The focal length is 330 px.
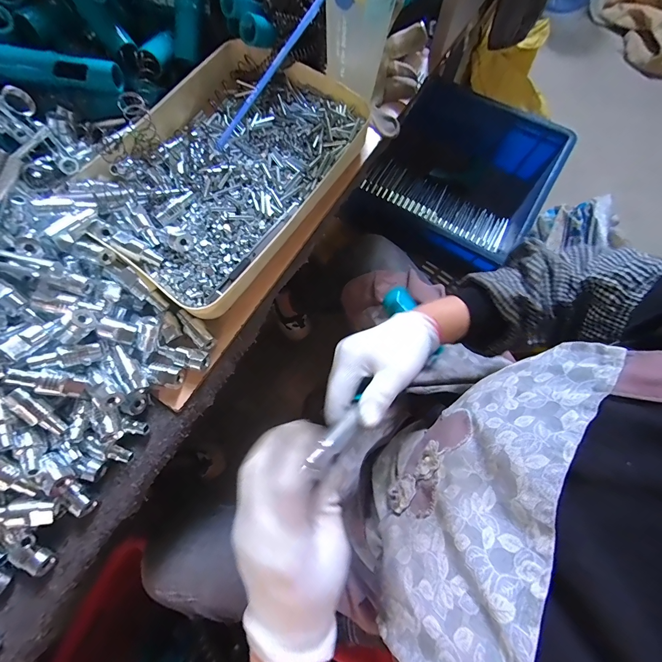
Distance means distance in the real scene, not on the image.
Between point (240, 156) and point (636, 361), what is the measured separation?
427 mm

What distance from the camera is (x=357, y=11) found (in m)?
0.32

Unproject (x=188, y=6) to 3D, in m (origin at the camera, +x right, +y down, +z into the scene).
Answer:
(-0.173, -0.394, 0.397)

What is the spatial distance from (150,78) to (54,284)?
0.28 m

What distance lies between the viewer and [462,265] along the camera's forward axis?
2.269 ft

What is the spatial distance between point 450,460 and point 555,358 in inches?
4.52

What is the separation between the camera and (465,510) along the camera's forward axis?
0.22m

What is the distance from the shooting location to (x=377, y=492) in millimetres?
369

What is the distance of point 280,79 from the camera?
0.43 meters

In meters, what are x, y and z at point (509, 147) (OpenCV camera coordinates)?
(0.372, -0.381, 0.680)

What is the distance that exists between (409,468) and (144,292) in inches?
12.15

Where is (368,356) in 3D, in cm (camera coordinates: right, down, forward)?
(3.3, 2.2, 28.9)

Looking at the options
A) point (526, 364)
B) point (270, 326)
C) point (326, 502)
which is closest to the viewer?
point (326, 502)

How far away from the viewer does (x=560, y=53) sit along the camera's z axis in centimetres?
130.3

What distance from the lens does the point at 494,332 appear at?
34.1 cm

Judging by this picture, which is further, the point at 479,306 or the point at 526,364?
the point at 479,306

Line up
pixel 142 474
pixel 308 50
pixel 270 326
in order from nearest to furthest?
pixel 142 474
pixel 308 50
pixel 270 326

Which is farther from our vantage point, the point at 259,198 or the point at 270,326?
the point at 270,326

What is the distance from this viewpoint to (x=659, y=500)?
0.17 meters

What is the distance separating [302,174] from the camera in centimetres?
37.2

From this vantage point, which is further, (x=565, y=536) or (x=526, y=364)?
(x=526, y=364)

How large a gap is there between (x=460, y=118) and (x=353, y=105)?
0.41 meters

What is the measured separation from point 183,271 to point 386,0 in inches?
13.34
